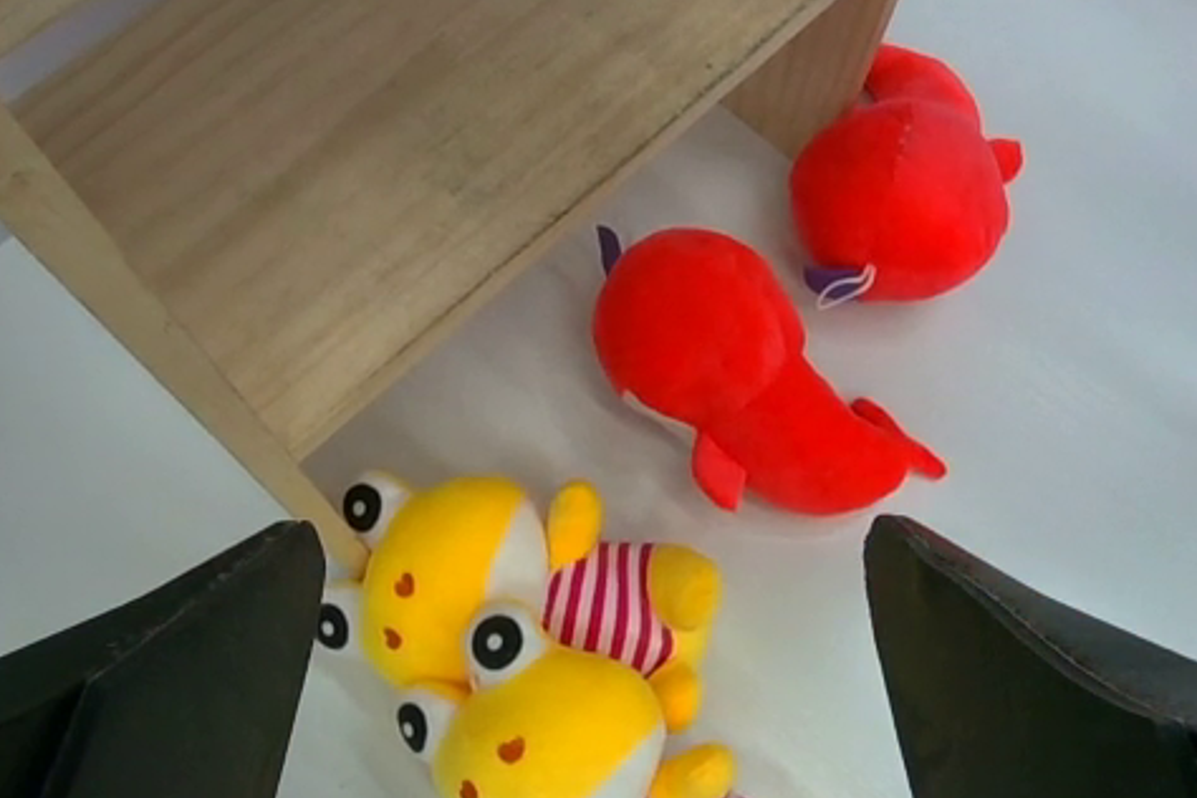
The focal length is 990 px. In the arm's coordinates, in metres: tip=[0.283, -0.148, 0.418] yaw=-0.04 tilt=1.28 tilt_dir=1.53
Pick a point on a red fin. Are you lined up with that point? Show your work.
Red fin: at (718, 478)
Going straight down, the gripper lands at: (600, 738)
Gap right in the picture ≈ 0.060 m
Gap up in the picture ≈ 0.133 m
Picture right, in the arm's axes = (cos(yaw), sin(yaw)) = (cos(-0.04), sin(-0.04)) = (0.999, -0.040)
Picture up, in the arm's axes = (-sin(yaw), cos(yaw)) = (0.040, 0.999)
Move = gap right * picture right + gap up * picture up = 0.060 * (0.999, -0.040) + 0.133 * (0.040, 0.999) = (0.065, 0.130) m
Target = tip + move = (0.283, -0.148) + (0.065, 0.130) = (0.348, -0.018) m
Length of the move = sqrt(0.065^2 + 0.130^2) = 0.145 m
Lined up (within 0.02 m)? 0.145 >= 0.02, so no
